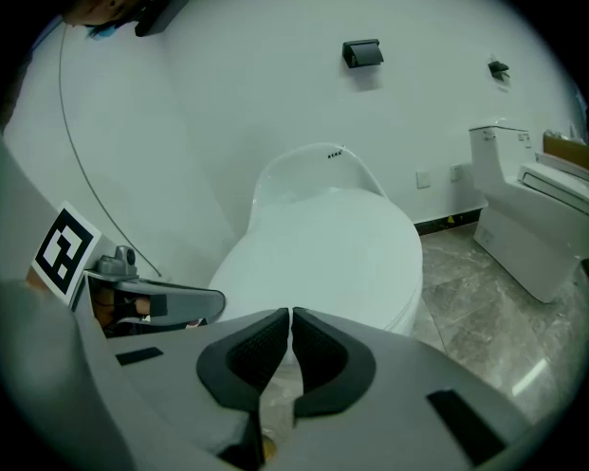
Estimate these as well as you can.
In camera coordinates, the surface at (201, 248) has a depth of 0.771 m.
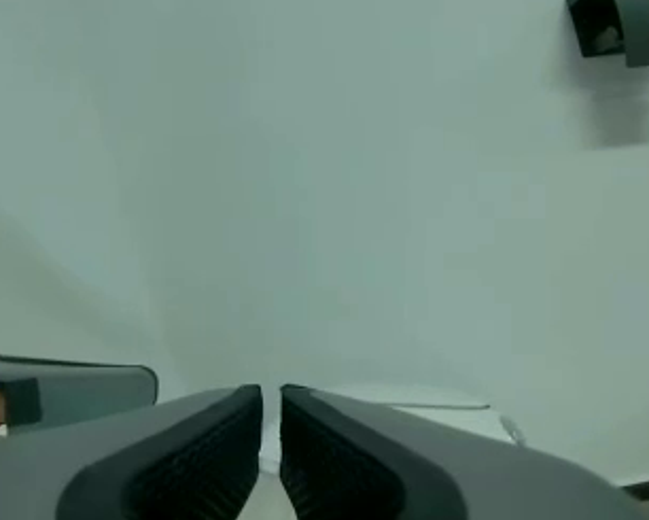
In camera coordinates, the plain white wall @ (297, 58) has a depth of 0.489 m.
